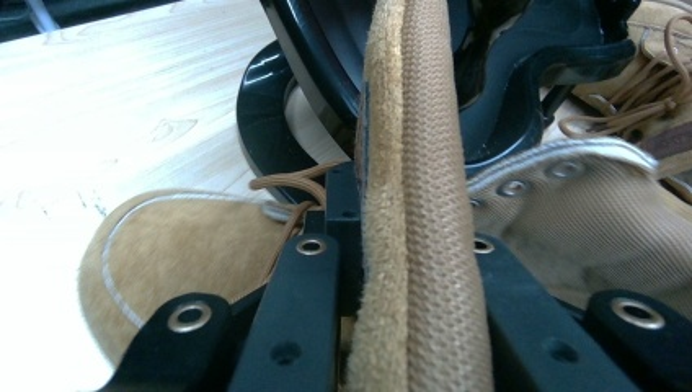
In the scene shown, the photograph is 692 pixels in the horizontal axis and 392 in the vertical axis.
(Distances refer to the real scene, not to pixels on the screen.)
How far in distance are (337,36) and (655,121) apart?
1.033 ft

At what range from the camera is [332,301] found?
0.220 ft

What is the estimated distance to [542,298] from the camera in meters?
0.067

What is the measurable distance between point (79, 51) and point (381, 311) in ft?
1.272

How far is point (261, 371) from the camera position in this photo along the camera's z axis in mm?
53

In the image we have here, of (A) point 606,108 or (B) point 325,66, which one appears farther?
(A) point 606,108

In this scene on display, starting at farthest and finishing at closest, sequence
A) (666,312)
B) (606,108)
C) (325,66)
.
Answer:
(606,108) → (325,66) → (666,312)

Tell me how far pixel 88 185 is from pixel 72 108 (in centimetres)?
8.4

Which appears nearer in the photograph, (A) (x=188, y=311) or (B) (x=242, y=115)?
(A) (x=188, y=311)

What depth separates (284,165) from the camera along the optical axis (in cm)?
25.6

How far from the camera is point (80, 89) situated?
292mm

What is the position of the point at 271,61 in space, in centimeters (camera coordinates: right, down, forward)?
(-6.5, -11.8, 30.9)

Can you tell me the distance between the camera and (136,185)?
24.5 centimetres

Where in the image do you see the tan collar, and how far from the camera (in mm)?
[416, 203], 70 mm

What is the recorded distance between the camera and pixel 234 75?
0.331 metres

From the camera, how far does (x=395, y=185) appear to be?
0.073m

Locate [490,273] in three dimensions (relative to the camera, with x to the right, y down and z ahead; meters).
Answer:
(0.031, 0.016, 0.076)

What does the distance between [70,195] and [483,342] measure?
0.886ft
